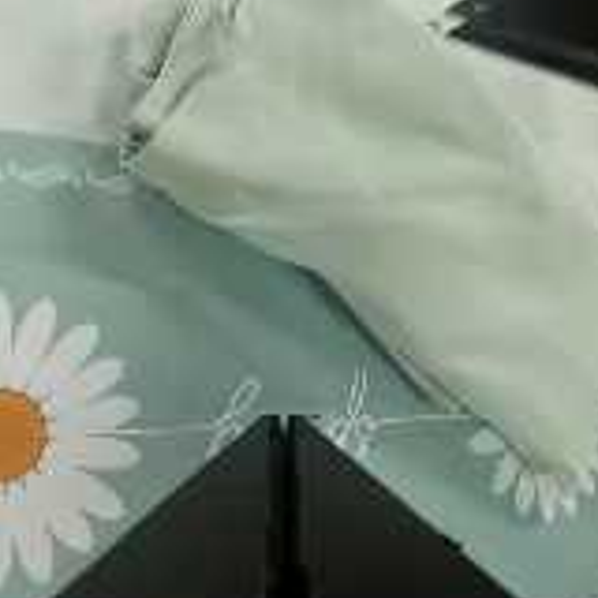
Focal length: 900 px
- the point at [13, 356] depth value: 0.371 m
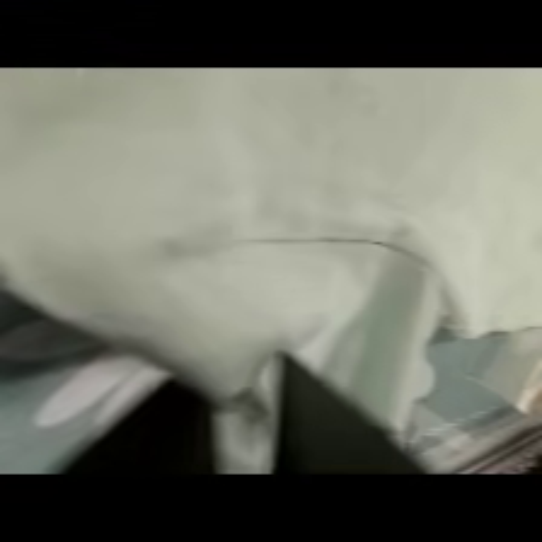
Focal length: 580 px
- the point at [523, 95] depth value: 0.216 m
